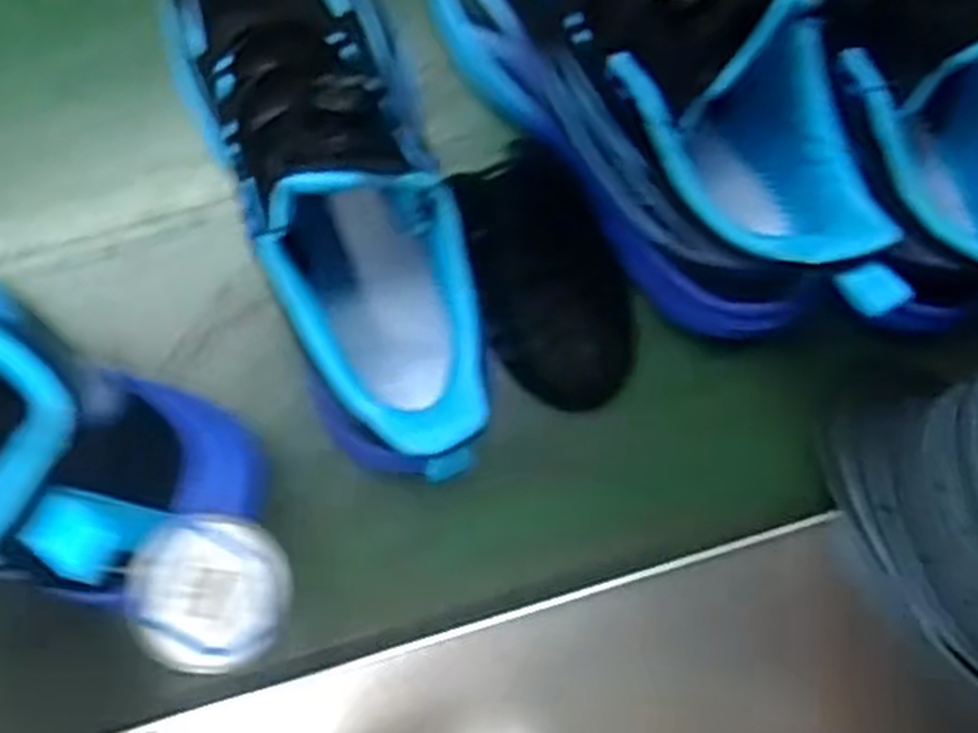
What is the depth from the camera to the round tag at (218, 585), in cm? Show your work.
Edge pixels: (123, 594), (292, 594)
True size across the view ≈ 5.5 cm
Size in pixels = 292 - 123 = 169 px
Focal length ≈ 1050 px
Depth = focal length · true size / size in pixels = 1050 · 5.5 / 169 = 34.2 cm
